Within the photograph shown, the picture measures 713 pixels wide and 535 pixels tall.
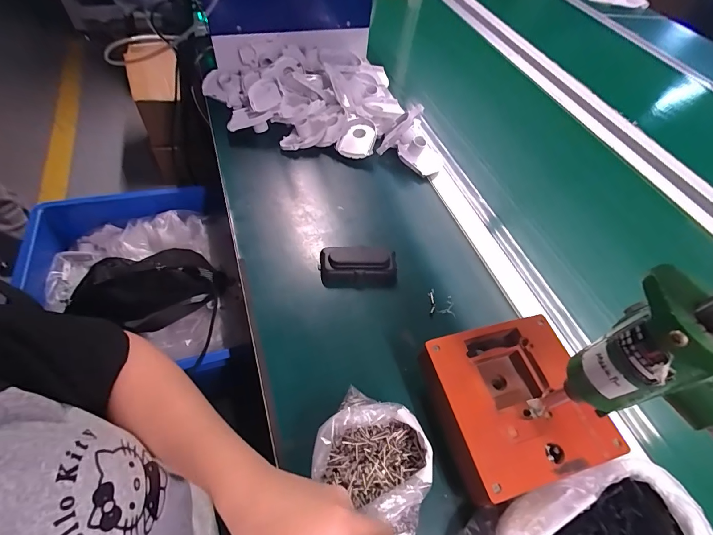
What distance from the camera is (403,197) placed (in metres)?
0.600

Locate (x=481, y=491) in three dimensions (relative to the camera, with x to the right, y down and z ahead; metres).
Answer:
(0.111, 0.199, 0.316)

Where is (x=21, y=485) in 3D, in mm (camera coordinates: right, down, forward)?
(-188, 122, 199)

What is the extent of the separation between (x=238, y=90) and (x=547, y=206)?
4.415ft

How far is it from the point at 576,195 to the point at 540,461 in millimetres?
1432

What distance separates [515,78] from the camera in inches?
48.64

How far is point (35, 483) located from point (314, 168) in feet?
1.739

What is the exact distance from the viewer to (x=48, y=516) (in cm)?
20.4

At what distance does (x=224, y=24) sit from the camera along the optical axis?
2.492 ft

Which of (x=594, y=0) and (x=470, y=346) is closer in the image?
(x=470, y=346)

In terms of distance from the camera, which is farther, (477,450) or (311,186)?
(311,186)

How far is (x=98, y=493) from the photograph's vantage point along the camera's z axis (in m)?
0.229

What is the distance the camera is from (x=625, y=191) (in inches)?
55.03

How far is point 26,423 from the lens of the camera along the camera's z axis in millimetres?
223

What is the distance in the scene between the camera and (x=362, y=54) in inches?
29.06

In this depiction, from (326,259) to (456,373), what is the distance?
226 millimetres

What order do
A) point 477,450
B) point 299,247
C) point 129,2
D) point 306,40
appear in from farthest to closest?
1. point 129,2
2. point 306,40
3. point 299,247
4. point 477,450

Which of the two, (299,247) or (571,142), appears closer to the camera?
(299,247)

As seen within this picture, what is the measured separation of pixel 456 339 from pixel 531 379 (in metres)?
0.098

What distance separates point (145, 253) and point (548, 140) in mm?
1396

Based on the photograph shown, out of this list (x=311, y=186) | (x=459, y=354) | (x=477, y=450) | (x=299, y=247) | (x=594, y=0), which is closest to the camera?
(x=477, y=450)

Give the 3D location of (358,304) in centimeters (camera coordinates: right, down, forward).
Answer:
(0.2, 5.1, 48.4)

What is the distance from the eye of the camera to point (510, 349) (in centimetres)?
39.3
